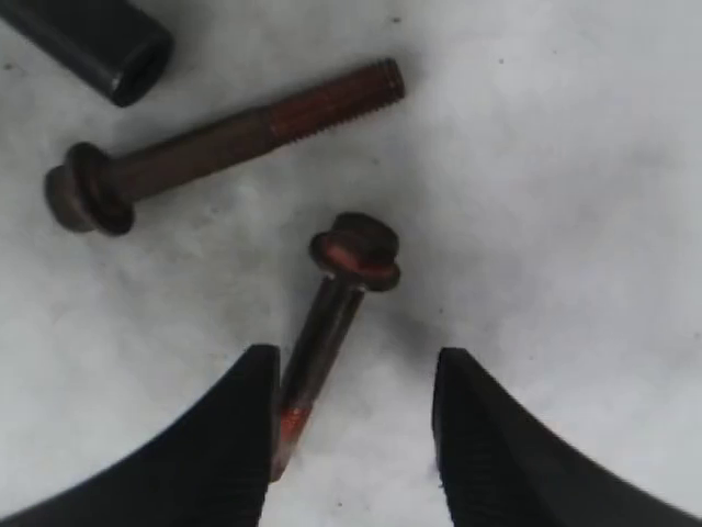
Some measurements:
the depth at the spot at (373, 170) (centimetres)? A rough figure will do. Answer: 12 cm
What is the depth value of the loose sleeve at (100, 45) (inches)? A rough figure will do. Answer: 4 in
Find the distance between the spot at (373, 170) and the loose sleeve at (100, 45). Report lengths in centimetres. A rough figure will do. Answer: 6 cm
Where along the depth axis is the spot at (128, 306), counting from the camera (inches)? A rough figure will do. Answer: 5 in
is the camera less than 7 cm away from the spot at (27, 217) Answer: no
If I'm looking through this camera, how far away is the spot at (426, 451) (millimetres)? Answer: 143 mm
